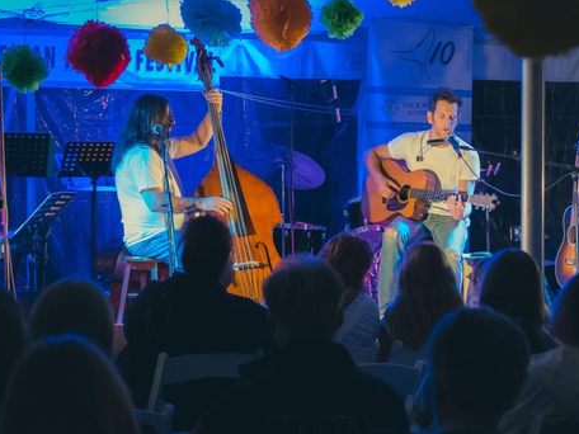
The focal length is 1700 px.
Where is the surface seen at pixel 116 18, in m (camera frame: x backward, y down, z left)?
(-16.13, -1.88, 1.64)

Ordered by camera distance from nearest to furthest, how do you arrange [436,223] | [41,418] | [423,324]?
[41,418], [423,324], [436,223]

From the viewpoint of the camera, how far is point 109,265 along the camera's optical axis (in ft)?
46.3

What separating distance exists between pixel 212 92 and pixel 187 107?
578 cm

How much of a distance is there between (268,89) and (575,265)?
11.6ft

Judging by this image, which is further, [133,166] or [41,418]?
[133,166]

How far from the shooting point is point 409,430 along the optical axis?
4.32 m

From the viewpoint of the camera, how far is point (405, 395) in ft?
18.2

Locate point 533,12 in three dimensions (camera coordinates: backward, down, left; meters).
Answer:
(-4.43, -0.53, -0.64)

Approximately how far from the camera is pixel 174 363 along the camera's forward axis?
5605 mm

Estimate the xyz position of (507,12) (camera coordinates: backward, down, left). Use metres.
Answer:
(-4.46, -0.54, -0.57)

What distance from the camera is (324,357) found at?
4282 mm

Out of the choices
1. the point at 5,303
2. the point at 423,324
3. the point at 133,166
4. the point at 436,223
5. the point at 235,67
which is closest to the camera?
the point at 5,303

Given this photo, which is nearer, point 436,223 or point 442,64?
point 436,223

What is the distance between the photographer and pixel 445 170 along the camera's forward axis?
570 inches

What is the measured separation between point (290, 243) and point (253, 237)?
417 cm

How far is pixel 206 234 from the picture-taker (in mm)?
6591

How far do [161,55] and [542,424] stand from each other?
487 centimetres

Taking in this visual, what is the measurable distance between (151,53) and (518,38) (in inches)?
191

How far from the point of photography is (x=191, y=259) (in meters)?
6.51

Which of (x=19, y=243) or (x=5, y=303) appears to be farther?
(x=19, y=243)

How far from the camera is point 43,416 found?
8.57 feet

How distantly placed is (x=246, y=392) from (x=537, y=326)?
230 centimetres
